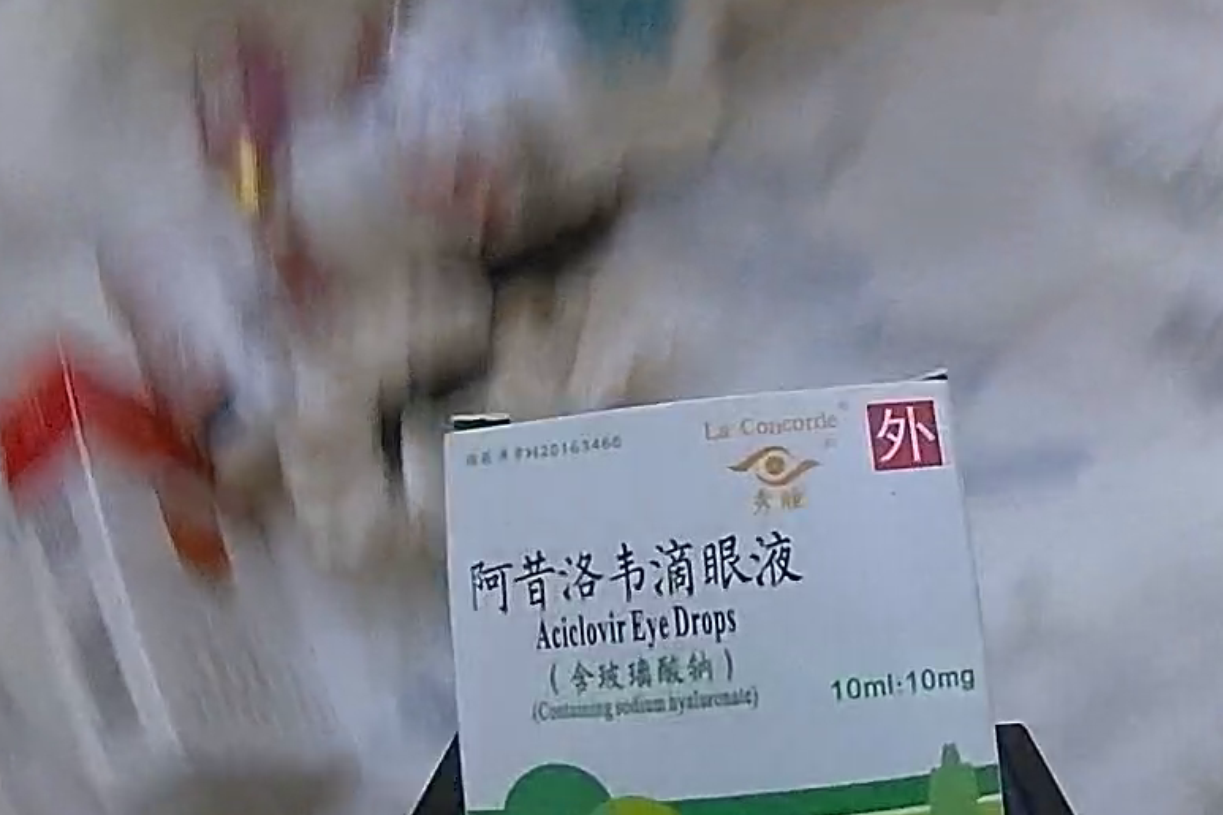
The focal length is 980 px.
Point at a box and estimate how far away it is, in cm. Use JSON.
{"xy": [728, 744], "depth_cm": 9.4}
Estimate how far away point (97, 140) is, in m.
0.235
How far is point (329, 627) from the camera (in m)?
0.183
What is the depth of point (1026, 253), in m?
0.180
